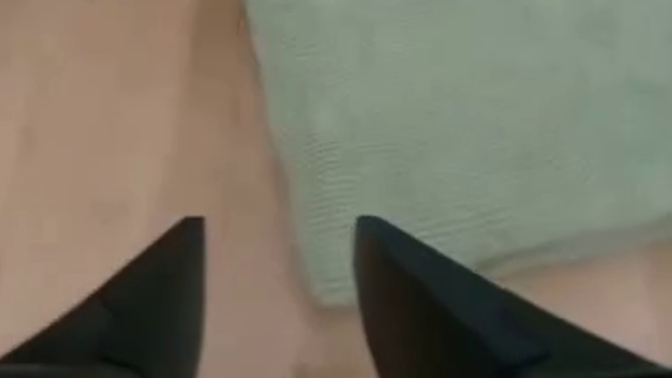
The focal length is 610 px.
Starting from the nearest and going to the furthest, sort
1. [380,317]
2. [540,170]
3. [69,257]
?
[380,317]
[69,257]
[540,170]

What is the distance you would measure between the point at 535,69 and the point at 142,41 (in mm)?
130

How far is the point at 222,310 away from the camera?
16.0 centimetres

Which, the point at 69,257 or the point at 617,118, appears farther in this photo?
the point at 617,118

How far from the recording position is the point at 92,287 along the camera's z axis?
0.156m

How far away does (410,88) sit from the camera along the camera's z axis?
0.198 m

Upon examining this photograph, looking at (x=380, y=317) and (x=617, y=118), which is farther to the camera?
(x=617, y=118)

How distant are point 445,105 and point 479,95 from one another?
0.012 m

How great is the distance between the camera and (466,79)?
0.668 ft

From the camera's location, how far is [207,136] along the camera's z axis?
181mm

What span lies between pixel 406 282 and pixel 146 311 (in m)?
0.036

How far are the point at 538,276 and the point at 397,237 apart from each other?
0.092m

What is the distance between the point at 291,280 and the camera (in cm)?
16.6

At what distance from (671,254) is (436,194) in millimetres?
66

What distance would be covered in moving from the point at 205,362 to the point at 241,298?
1.8 cm

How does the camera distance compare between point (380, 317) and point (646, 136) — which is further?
point (646, 136)

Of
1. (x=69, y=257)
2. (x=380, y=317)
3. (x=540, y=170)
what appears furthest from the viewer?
(x=540, y=170)

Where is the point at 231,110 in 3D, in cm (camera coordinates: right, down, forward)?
(-3.3, -2.4, 18.6)

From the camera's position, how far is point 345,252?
0.172 m

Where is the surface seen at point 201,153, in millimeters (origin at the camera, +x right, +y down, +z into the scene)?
(-41, -11, 178)

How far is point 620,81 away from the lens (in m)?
0.213

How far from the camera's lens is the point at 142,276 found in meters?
0.077

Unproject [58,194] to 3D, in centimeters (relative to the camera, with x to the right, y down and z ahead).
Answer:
(-8.0, 0.2, 16.5)
